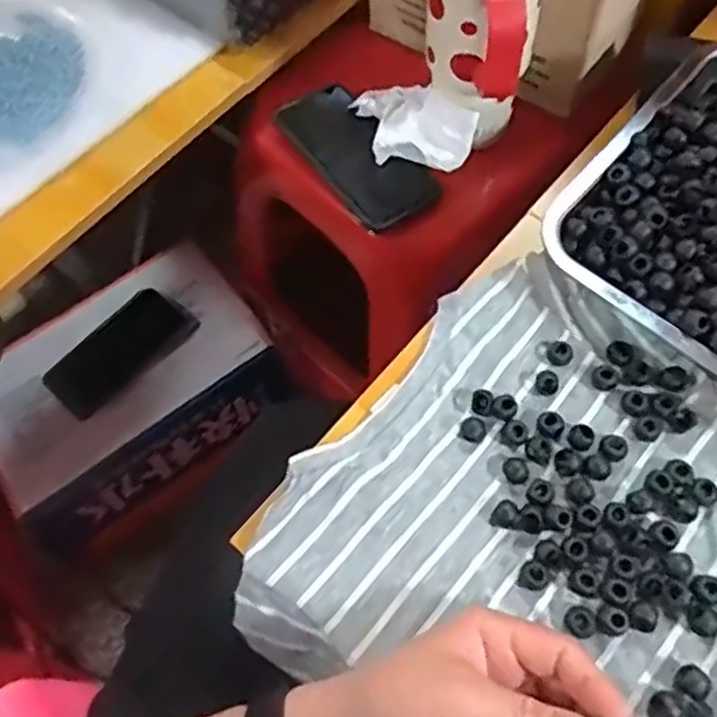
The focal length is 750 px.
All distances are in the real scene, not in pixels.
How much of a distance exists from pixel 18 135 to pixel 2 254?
0.104 meters

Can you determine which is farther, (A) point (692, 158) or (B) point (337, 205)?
(B) point (337, 205)

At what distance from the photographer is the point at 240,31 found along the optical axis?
0.647 metres

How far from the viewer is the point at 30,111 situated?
630 mm

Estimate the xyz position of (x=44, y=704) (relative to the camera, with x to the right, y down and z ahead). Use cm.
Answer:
(-19.3, 21.0, 48.3)

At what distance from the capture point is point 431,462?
45.9cm

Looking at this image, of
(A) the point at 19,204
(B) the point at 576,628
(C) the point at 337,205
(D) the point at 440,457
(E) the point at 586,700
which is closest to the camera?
(E) the point at 586,700

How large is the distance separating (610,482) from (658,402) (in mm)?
57

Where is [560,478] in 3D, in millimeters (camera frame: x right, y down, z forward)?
(116, 67, 446)

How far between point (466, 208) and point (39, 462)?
1.732 ft

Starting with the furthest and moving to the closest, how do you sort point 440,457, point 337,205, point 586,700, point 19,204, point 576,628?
point 337,205 → point 19,204 → point 440,457 → point 576,628 → point 586,700

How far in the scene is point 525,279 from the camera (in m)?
0.501

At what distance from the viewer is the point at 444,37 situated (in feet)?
1.808

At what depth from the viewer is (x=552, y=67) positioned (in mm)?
629

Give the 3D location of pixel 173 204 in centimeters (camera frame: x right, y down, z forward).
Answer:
(-24.2, -20.2, 96.0)

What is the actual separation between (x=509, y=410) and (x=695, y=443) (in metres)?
0.110

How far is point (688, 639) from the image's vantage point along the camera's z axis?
416 mm

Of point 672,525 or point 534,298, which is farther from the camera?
point 534,298

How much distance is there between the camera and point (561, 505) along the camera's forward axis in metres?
0.439

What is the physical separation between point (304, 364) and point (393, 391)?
469 mm

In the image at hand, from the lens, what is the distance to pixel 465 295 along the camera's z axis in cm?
50.4

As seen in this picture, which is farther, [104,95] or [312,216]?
[312,216]

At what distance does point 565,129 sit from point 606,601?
1.369 feet
